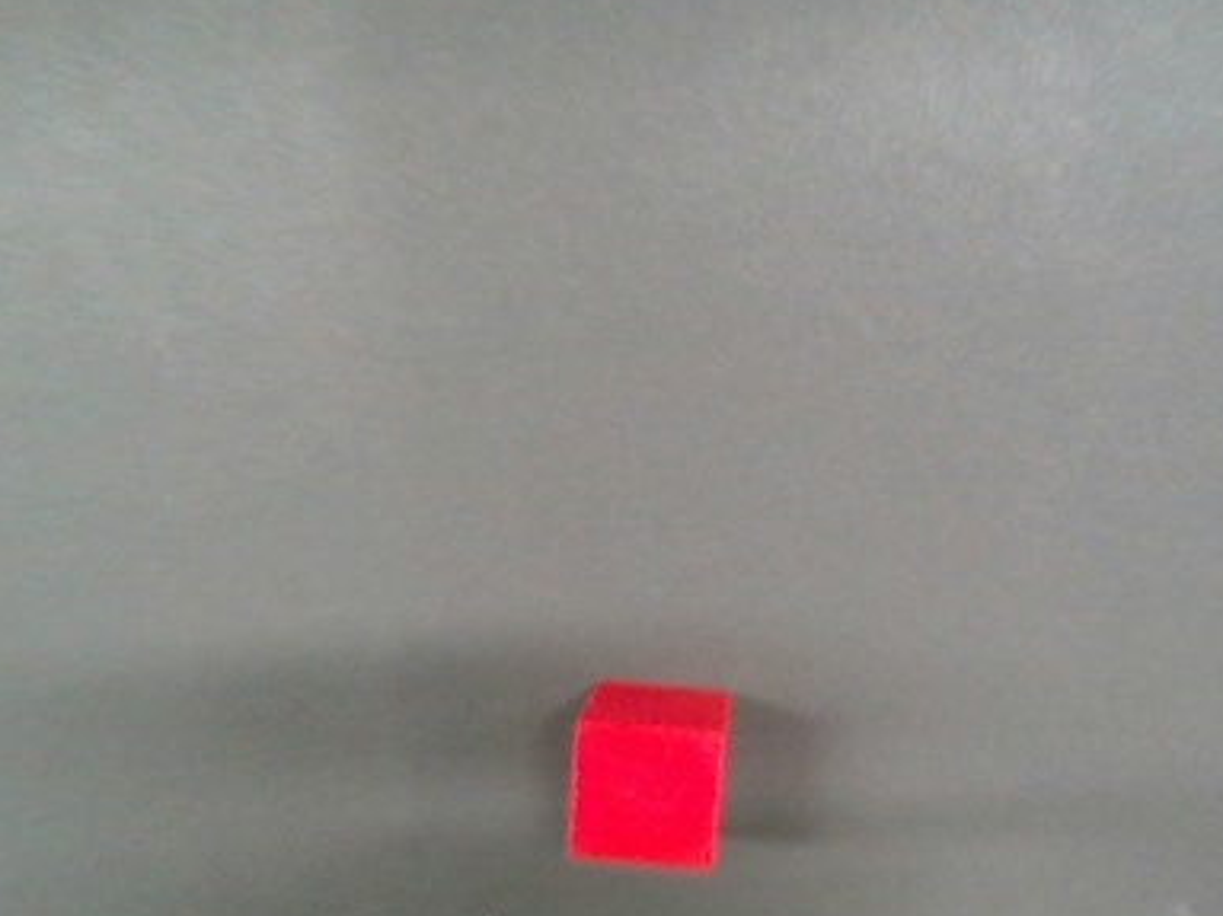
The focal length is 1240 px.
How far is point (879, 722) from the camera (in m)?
0.322
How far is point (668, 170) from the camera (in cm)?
30.2
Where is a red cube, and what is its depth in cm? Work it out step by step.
Location: (653, 745)
Opposite edges: (574, 769), (723, 783)
Size in pixels = sqrt((723 - 574)**2 + (783 - 769)**2) = 150 px
Real size ~ 3.5 cm
Distance = focal length * real size / size in pixels = 1240 * 3.5 / 150 = 28.9 cm
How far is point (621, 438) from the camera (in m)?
0.313
